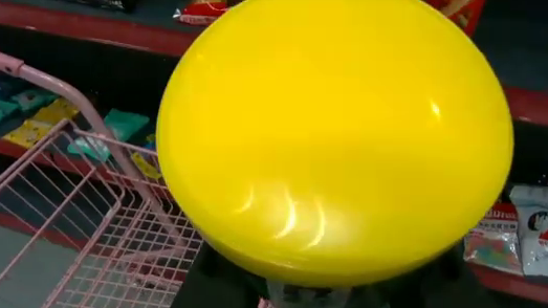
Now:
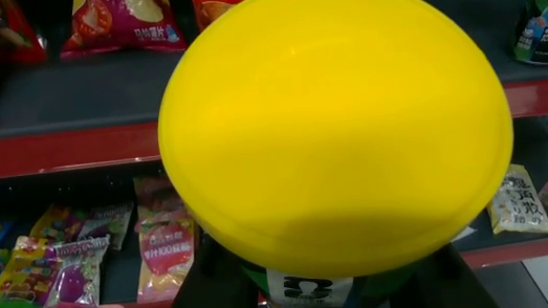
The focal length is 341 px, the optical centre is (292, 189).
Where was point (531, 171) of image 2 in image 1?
out of view
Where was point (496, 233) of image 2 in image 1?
out of view
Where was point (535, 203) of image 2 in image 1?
out of view
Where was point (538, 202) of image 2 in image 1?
out of view
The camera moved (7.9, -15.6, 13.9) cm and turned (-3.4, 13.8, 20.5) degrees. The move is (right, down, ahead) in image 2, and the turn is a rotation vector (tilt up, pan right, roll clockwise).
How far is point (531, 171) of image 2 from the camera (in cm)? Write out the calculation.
Same point in image 1: out of view, so can't triangulate
Estimated depth: about 83.9 cm
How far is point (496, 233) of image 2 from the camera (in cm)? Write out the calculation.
Same point in image 1: out of view, so can't triangulate
Estimated depth: about 73.1 cm
